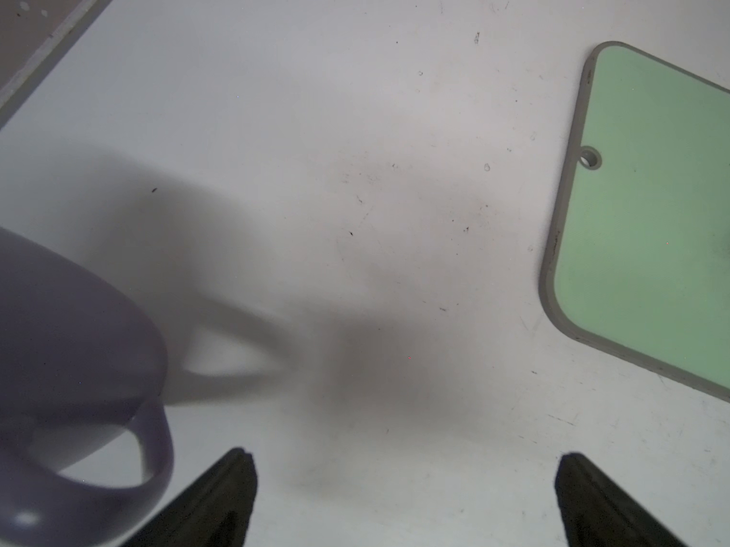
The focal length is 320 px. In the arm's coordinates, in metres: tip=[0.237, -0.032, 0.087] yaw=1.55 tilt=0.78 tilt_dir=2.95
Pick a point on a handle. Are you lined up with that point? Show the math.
Handle: at (34, 507)
Where the gripper would land if lowered vertically: (387, 432)
Offset right in the image ≈ -0.082 m
Offset up in the image ≈ -0.002 m
Image right, in the arm's axes = (cos(yaw), sin(yaw)) = (cos(1.55), sin(1.55)) = (0.021, 1.000)
Image up, in the arm's axes = (-sin(yaw), cos(yaw)) = (-1.000, 0.021)
Move = offset right × image right + offset up × image up = -0.082 × (0.021, 1.000) + (-0.002) × (-1.000, 0.021) = (0.000, -0.082) m
Goal = tip + move = (0.237, -0.032) + (0.000, -0.082) = (0.237, -0.114) m
Length of the move = √(0.000² + (-0.082)²) = 0.082 m
Lined up (within 0.02 m)? 0.082 ≥ 0.02, so no
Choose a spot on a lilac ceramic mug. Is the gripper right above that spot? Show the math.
Lilac ceramic mug: at (60, 357)
Where the gripper would land if lowered vertically: (387, 432)
Offset right in the image ≈ -0.101 m
Offset up in the image ≈ 0.029 m
Image right, in the arm's axes = (cos(yaw), sin(yaw)) = (cos(1.55), sin(1.55)) = (0.021, 1.000)
Image up, in the arm's axes = (-sin(yaw), cos(yaw)) = (-1.000, 0.021)
Move = offset right × image right + offset up × image up = -0.101 × (0.021, 1.000) + 0.029 × (-1.000, 0.021) = (-0.031, -0.100) m
Goal = tip + move = (0.237, -0.032) + (-0.031, -0.100) = (0.206, -0.132) m
Length of the move = √((-0.031)² + (-0.100)²) = 0.105 m
Lined up (within 0.02 m)? 0.105 ≥ 0.02, so no
